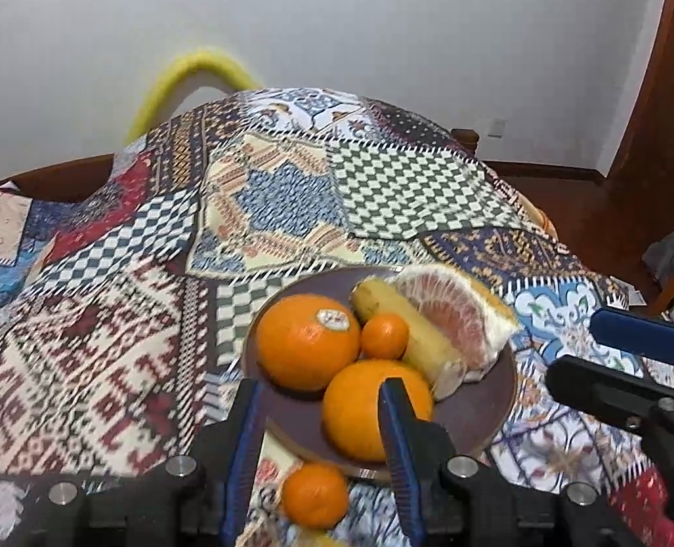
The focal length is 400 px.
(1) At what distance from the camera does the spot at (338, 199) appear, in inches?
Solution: around 18.6 in
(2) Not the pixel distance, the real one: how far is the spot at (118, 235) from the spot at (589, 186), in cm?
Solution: around 238.2 cm
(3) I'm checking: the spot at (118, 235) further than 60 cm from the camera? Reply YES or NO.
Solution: NO
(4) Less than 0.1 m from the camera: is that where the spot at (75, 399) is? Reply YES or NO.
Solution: NO
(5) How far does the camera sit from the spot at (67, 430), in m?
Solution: around 0.195 m
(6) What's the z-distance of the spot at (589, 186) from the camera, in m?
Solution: around 1.986 m
